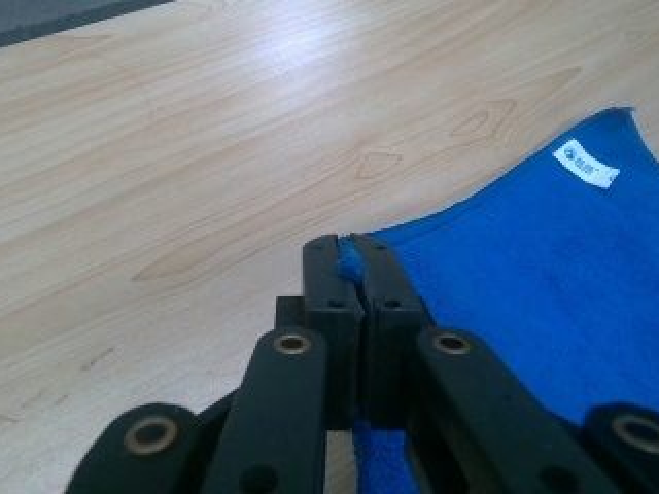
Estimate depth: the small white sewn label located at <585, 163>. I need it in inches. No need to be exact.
Roughly 11in.
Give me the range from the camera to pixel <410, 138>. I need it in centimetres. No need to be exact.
Estimated at 27cm.
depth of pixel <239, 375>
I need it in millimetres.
182mm.
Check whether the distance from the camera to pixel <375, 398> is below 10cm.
yes
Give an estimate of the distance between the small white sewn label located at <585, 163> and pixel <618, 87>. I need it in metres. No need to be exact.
They're about 0.10m apart.
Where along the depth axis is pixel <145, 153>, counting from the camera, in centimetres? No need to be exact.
23cm, roughly.
